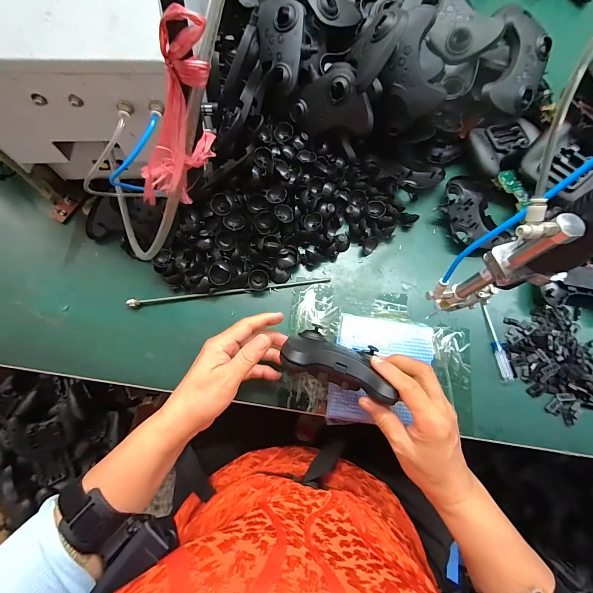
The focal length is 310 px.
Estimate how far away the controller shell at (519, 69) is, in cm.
45.8
